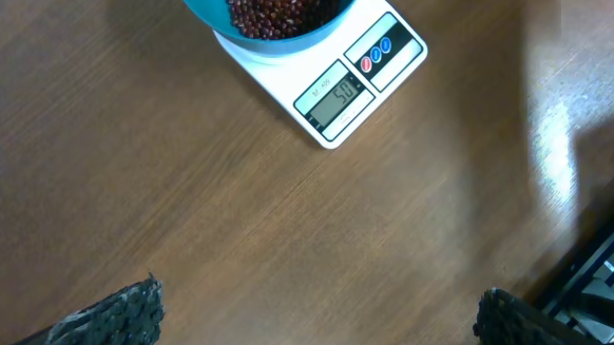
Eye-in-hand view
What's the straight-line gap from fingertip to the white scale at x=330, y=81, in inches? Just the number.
11.3
